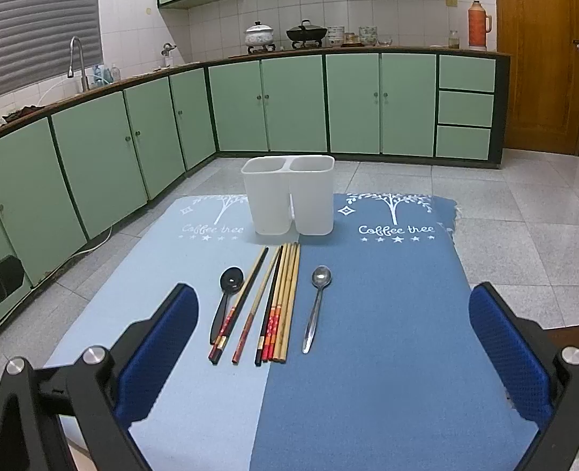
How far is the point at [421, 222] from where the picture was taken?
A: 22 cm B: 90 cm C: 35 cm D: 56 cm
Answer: D
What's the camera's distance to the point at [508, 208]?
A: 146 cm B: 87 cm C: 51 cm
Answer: A
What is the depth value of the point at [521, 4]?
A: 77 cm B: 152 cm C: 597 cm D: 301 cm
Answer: B
